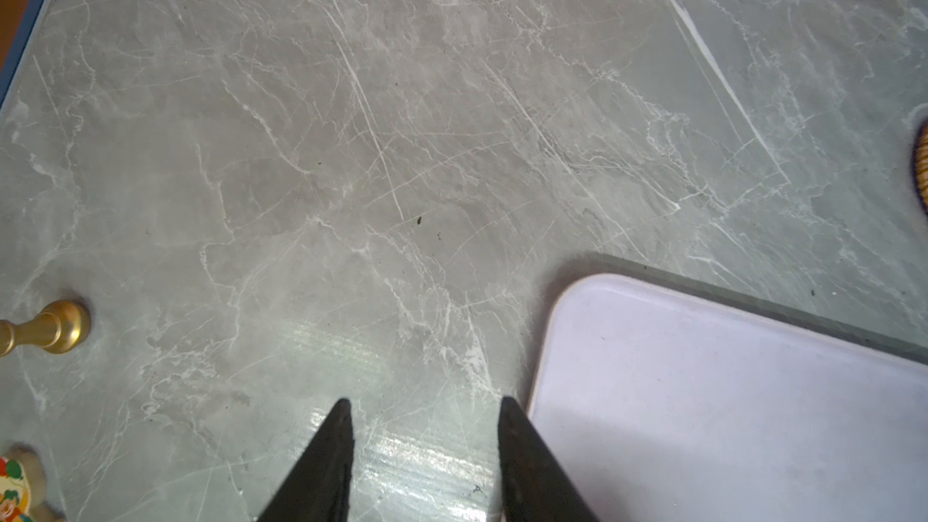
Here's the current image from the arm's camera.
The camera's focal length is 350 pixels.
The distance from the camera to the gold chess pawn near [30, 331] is 19.5cm.
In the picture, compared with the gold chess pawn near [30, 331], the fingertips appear lower.
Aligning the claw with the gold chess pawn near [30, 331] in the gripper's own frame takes 21.8cm left and 5.3cm down.
